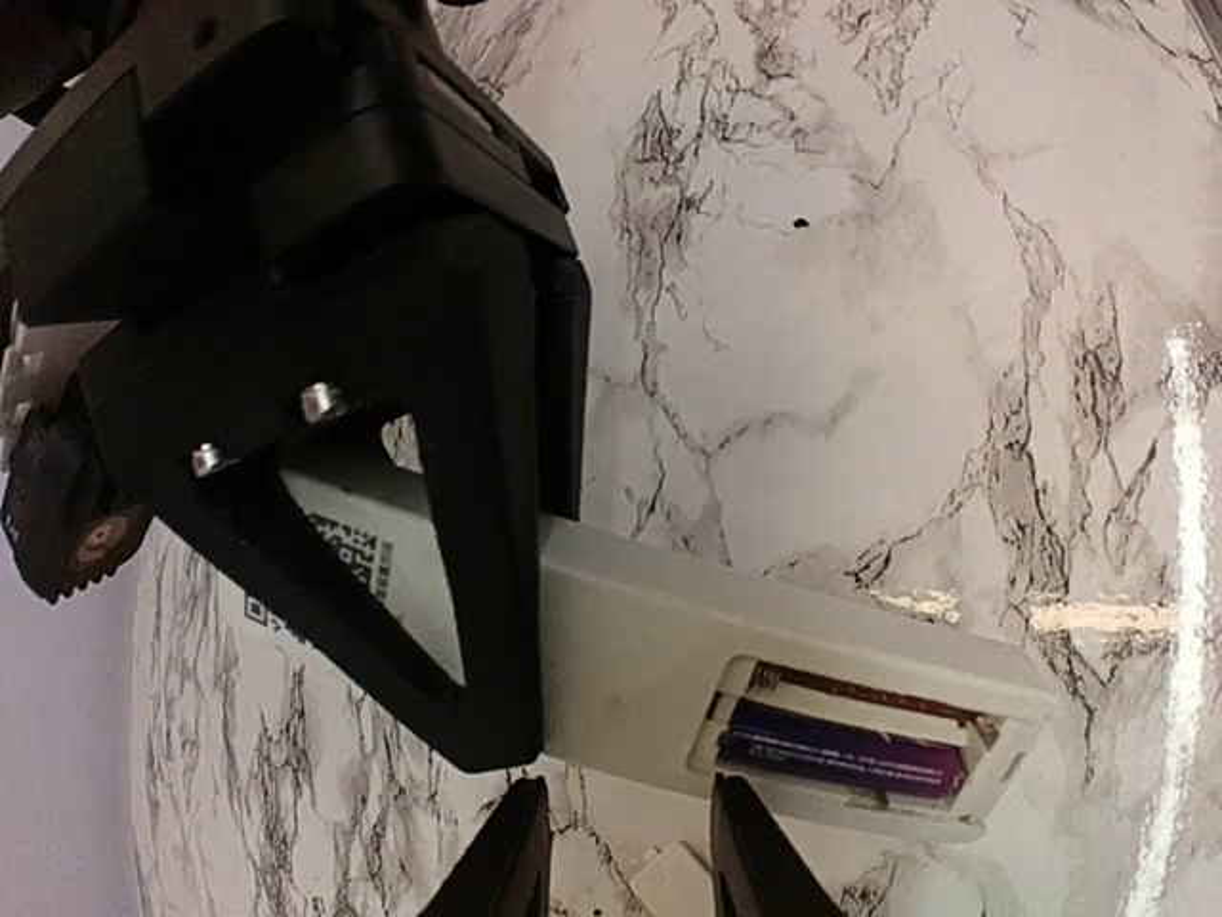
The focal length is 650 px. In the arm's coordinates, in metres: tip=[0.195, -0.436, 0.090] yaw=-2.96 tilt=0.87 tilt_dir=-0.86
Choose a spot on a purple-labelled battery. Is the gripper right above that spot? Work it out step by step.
Purple-labelled battery: at (774, 740)
Where the gripper would land: (643, 802)
Error right in the image ≈ 0.021 m
Error up in the image ≈ 0.010 m
Image right, in the arm's axes = (cos(yaw), sin(yaw)) = (cos(-2.96), sin(-2.96)) = (-0.984, -0.181)
Image up, in the arm's axes = (-sin(yaw), cos(yaw)) = (0.181, -0.984)
Move = error right * image right + error up * image up = 0.021 * (-0.984, -0.181) + 0.010 * (0.181, -0.984) = (-0.019, -0.014) m
Goal = tip + move = (0.195, -0.436) + (-0.019, -0.014) = (0.176, -0.450) m
Length of the move = sqrt((-0.019)^2 + (-0.014)^2) = 0.024 m
Lined up (within 0.02 m)? 0.024 >= 0.02, so no
